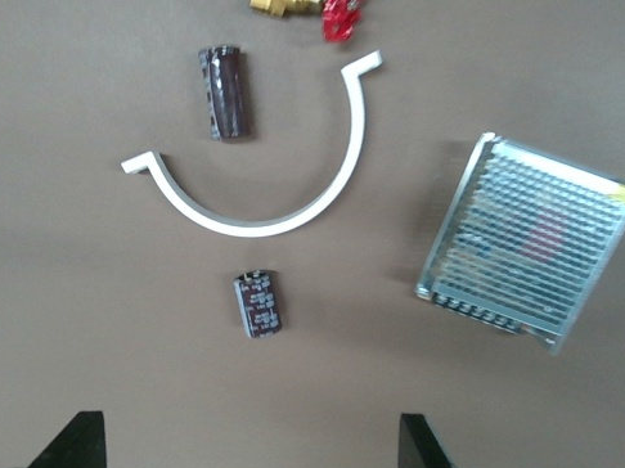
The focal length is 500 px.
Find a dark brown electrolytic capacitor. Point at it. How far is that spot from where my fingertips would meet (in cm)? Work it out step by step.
Where the fingertips would meet: at (251, 440), depth ≈ 16.4 cm
Dark brown electrolytic capacitor: at (220, 61), depth ≈ 33.7 cm
Forward = object depth - fingertip depth = 33.7 - 16.4 = 17.3 cm
Right of the fingertips ≈ -3.2 cm
Down from the fingertips ≈ -19.2 cm
Total distance = √(forward² + right² + down²) = √(17.3² + (-3.2)² + (-19.2)²) = 26.0 cm
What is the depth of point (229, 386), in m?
0.428
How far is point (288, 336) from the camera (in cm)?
41.1
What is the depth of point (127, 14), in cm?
36.1
